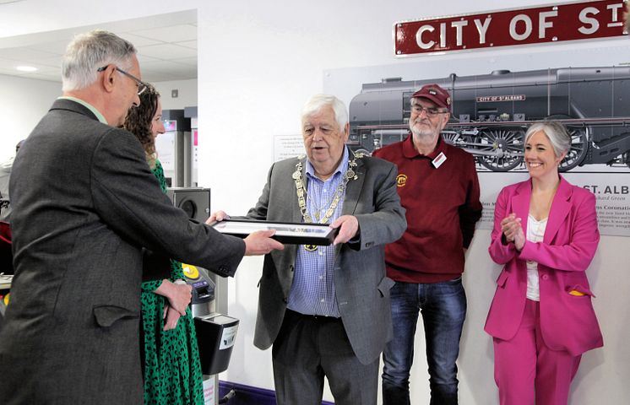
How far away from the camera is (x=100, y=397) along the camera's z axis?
135 centimetres

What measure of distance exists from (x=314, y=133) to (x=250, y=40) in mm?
1756

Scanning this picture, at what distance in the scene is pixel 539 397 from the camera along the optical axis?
8.39 feet

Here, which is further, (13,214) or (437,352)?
(437,352)

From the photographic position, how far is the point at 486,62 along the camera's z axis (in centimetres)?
296

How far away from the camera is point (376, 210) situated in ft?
6.77

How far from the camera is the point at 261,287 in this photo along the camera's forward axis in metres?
2.09

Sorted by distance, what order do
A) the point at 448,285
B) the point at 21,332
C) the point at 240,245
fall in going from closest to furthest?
1. the point at 21,332
2. the point at 240,245
3. the point at 448,285

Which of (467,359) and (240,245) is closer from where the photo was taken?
(240,245)

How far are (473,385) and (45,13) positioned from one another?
165 inches

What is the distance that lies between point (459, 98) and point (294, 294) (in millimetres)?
1602

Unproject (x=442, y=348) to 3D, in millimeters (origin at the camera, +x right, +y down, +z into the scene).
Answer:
(616, 710, 2674)

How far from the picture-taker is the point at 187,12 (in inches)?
150

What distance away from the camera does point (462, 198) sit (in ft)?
8.88

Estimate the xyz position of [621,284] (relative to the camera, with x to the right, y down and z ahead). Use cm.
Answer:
(151, 41, 273)

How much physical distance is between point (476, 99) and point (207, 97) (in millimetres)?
1779

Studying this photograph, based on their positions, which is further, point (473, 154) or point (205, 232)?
point (473, 154)

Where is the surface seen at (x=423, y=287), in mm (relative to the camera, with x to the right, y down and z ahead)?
(518, 405, 2635)

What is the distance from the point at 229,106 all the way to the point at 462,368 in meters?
2.17

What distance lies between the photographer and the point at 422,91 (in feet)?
9.10

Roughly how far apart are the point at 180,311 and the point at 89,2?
3.33m

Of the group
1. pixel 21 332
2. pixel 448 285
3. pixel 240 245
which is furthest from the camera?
pixel 448 285

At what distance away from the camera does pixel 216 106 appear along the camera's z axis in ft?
12.2
